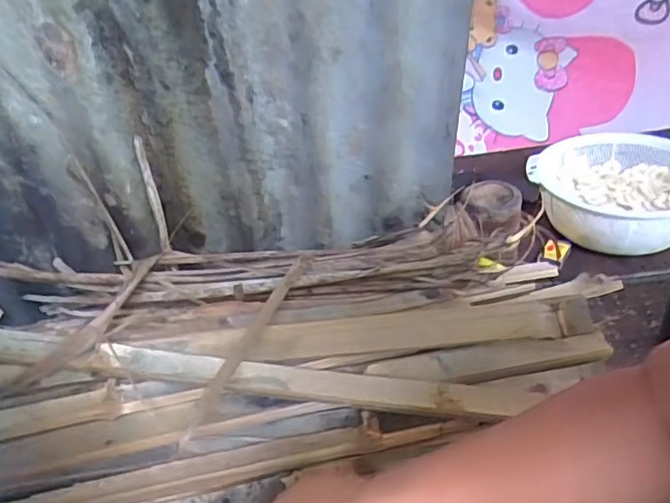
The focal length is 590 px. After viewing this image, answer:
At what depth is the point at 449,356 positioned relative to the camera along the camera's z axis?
60.3cm

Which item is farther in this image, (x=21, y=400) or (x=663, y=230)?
(x=663, y=230)

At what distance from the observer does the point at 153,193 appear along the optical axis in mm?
643

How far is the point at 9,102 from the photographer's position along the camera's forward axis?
56.8 centimetres

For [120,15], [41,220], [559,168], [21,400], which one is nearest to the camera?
[120,15]

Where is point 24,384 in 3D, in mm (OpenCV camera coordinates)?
(-308, 132, 593)

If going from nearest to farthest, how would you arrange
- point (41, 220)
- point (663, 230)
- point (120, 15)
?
point (120, 15)
point (41, 220)
point (663, 230)

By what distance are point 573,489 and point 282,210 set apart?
0.43 m

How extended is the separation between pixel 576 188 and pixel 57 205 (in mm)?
826

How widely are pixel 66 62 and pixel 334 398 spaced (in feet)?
1.31

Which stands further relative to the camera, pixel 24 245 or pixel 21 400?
pixel 24 245

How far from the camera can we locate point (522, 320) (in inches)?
22.45

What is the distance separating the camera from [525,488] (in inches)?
13.48

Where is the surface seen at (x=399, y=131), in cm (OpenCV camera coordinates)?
(6.8, -12.5, 60.9)

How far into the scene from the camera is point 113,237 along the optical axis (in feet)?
2.11

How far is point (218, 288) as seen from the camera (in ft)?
2.04

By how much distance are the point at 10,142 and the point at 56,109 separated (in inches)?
2.34

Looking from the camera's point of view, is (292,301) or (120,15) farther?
(292,301)

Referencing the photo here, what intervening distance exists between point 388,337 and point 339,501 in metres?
0.25

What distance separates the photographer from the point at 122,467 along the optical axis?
563 millimetres

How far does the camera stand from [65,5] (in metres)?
0.52

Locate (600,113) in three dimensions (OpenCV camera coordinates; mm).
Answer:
(862, -446, 1875)

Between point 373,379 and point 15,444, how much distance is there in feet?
1.09
